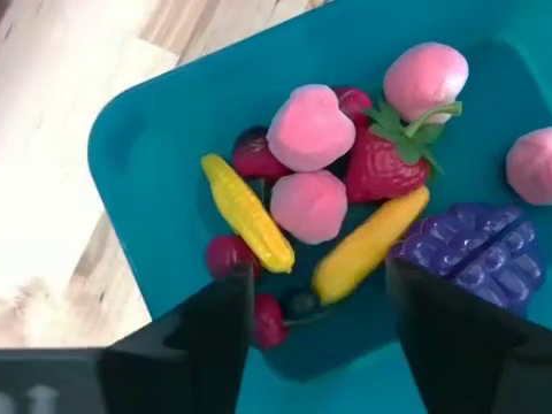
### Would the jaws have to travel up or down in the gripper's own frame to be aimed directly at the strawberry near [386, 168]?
up

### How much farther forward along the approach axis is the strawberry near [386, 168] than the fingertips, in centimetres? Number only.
3.5

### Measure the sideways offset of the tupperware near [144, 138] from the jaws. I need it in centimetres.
left: 5.3

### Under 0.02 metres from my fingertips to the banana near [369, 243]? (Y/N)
N

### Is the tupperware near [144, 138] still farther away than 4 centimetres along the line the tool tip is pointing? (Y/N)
N

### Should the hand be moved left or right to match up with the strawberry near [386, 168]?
right

